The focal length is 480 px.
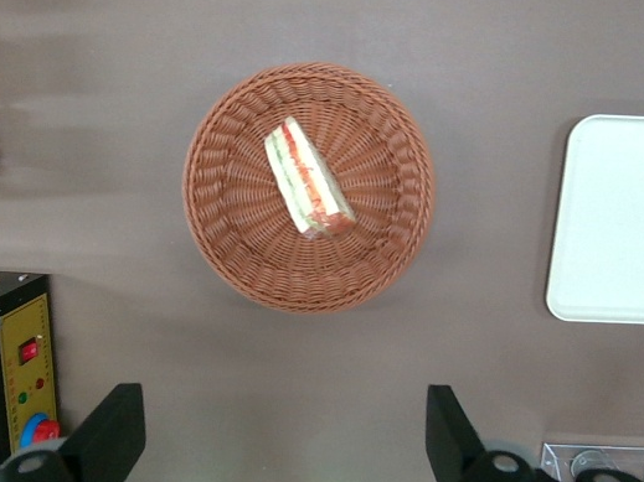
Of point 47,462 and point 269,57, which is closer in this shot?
point 47,462

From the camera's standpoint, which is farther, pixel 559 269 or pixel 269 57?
pixel 559 269

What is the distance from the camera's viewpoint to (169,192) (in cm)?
62.2

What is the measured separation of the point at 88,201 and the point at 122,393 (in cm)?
55.7

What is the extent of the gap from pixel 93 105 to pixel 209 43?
166 mm

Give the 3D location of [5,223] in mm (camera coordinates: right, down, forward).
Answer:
(-420, -23, 637)

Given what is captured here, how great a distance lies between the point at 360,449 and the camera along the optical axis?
0.692 meters

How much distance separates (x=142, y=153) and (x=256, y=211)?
0.163m

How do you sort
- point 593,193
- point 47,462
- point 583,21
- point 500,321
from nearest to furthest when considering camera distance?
1. point 47,462
2. point 583,21
3. point 593,193
4. point 500,321

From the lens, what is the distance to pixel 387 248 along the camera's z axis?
595 mm

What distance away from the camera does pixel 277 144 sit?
54.9 centimetres

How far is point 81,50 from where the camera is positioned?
58.8 centimetres

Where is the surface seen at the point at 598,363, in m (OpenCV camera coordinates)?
(0.378, 0.168, 0.653)

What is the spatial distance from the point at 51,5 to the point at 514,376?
76.2 cm

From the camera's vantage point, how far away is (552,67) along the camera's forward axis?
0.574 metres

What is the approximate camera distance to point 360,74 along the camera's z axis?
1.737 feet

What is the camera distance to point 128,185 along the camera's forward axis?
24.45 inches

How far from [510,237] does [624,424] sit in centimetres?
32.4

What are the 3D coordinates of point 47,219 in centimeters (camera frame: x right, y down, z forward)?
(-36.2, -2.8, 63.5)

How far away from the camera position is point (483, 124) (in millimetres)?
591

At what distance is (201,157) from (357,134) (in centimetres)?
18.8

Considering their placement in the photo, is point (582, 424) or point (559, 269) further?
point (582, 424)

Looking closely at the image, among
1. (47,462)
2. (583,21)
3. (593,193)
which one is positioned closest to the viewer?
(47,462)
